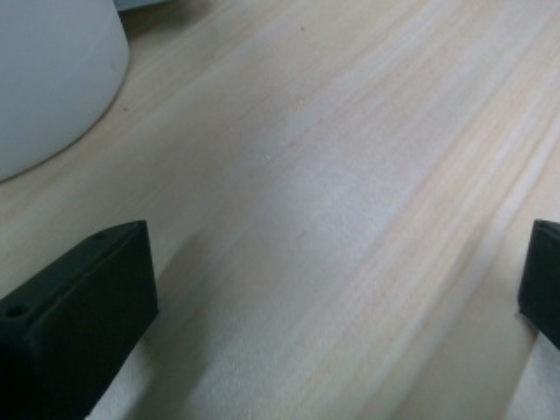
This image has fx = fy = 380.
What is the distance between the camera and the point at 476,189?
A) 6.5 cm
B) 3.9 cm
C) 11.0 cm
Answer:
C
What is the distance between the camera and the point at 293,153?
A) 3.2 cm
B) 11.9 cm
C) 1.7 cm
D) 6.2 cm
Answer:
B
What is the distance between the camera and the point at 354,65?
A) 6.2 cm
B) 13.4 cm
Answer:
B
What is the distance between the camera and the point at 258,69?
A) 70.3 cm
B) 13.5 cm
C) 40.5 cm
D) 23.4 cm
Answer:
B
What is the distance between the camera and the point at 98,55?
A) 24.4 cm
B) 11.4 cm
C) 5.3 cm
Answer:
B
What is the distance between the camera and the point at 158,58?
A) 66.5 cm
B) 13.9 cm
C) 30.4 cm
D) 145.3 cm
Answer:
B
